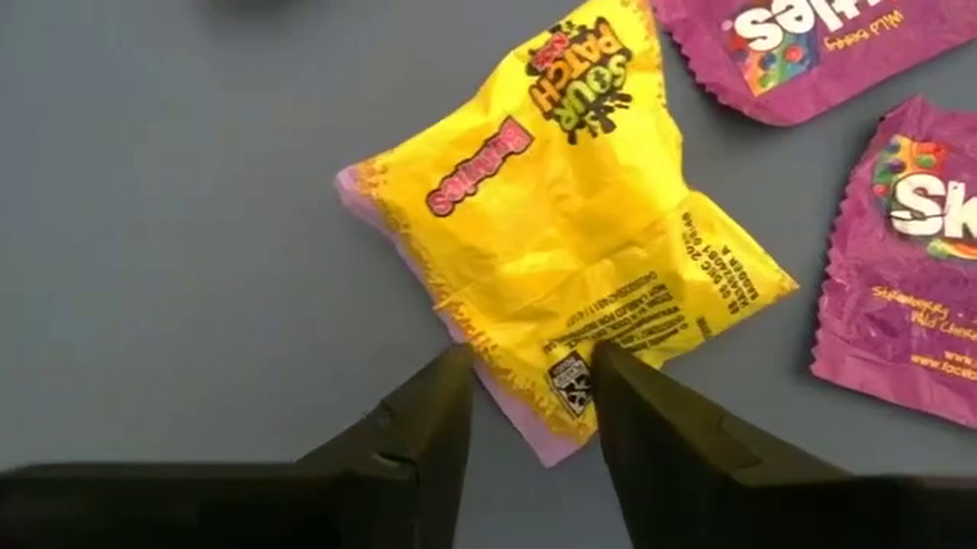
Operator: Where should a highlight box go to cover the magenta packet @ (896, 305), left or right?
Robot: right
Operator: Measuring how far the yellow candy packet @ (571, 252) is from the magenta packet @ (896, 305), with the tape's end hooked on the magenta packet @ (896, 305), which way does the tape run across the photo: left or right?
Robot: left
